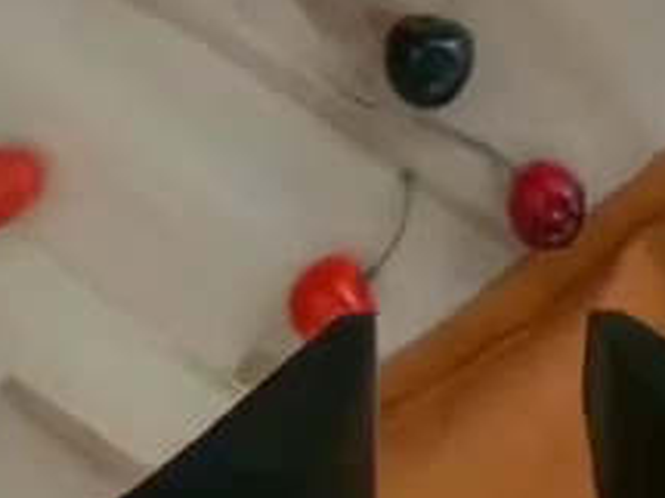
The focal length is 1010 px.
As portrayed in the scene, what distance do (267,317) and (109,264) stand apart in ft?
0.163

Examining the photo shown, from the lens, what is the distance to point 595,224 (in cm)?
27.3

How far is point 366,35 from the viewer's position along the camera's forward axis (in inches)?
10.64

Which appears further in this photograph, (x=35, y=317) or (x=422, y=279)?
(x=35, y=317)

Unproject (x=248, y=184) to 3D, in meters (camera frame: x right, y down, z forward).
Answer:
(-0.023, -0.019, 0.289)

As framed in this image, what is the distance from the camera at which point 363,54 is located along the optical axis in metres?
0.272

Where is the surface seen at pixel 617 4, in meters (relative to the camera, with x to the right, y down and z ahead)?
(0.075, -0.065, 0.257)

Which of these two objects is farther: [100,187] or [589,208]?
[100,187]

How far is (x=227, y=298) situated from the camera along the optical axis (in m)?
0.301

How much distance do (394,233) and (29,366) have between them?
0.123 meters

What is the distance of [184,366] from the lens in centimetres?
31.1

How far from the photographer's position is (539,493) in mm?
292

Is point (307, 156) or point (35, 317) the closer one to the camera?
point (307, 156)

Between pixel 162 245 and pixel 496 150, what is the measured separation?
0.102 m

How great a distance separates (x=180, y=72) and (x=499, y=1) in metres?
0.091

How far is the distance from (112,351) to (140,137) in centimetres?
6.8

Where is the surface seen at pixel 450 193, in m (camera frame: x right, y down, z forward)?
(0.033, -0.016, 0.280)

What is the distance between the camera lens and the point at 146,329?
30.9 centimetres

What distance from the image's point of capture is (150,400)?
31.6 centimetres

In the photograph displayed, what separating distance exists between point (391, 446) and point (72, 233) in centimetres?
11.3

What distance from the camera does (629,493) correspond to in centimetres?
8.9
